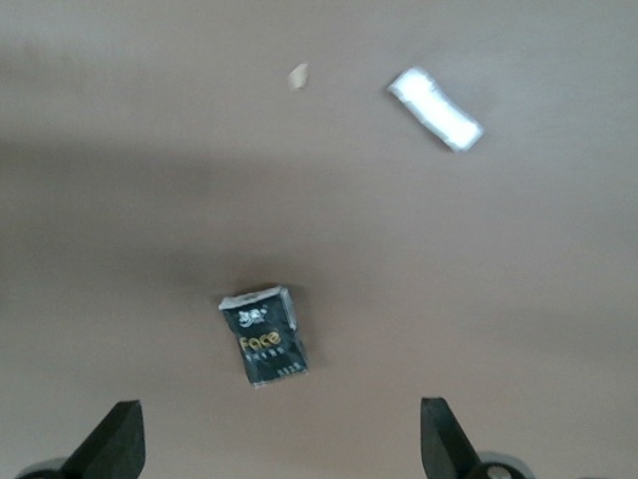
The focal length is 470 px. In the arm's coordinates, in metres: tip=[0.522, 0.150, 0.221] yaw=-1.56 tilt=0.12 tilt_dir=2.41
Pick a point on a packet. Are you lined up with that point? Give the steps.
Packet: pixel (265, 337)
Going straight down, the gripper lands at: (320, 254)
Error right in the picture ≈ -0.041 m
Error up in the picture ≈ -0.056 m
Picture right, in the arm's axes = (cos(yaw), sin(yaw)) = (cos(-1.56), sin(-1.56)) = (0.011, -1.000)
Picture up, in the arm's axes = (-sin(yaw), cos(yaw)) = (1.000, 0.011)
Move = error right × picture right + error up × picture up = -0.041 × (0.011, -1.000) + (-0.056) × (1.000, 0.011) = (-0.056, 0.040) m
Goal = tip + move = (0.522, 0.150) + (-0.056, 0.040) = (0.466, 0.190) m
Length of the move = √((-0.056)² + 0.040²) = 0.069 m
Lined up (within 0.02 m)? 0.069 ≥ 0.02, so no
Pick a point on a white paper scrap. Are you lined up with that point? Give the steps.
White paper scrap: pixel (434, 110)
Going straight down, the gripper lands at: (320, 254)
Error right in the picture ≈ 0.083 m
Error up in the picture ≈ 0.111 m
Picture right, in the arm's axes = (cos(yaw), sin(yaw)) = (cos(-1.56), sin(-1.56)) = (0.011, -1.000)
Picture up, in the arm's axes = (-sin(yaw), cos(yaw)) = (1.000, 0.011)
Move = error right × picture right + error up × picture up = 0.083 × (0.011, -1.000) + 0.111 × (1.000, 0.011) = (0.112, -0.082) m
Goal = tip + move = (0.522, 0.150) + (0.112, -0.082) = (0.634, 0.068) m
Length of the move = √(0.112² + (-0.082)²) = 0.139 m
Lined up (within 0.02 m)? 0.139 ≥ 0.02, so no
